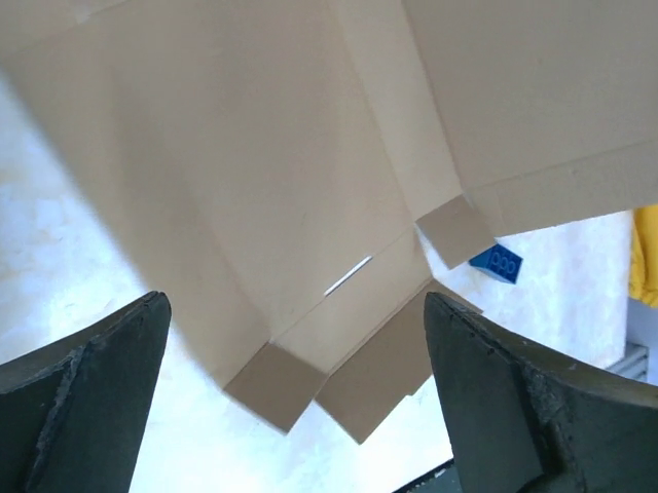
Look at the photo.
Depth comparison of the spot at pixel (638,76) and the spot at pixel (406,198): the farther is the spot at pixel (406,198).
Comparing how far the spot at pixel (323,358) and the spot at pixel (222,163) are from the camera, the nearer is the spot at pixel (222,163).
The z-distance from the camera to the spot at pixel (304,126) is 35.4 cm.
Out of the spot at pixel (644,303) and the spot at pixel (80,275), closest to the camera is the spot at pixel (80,275).
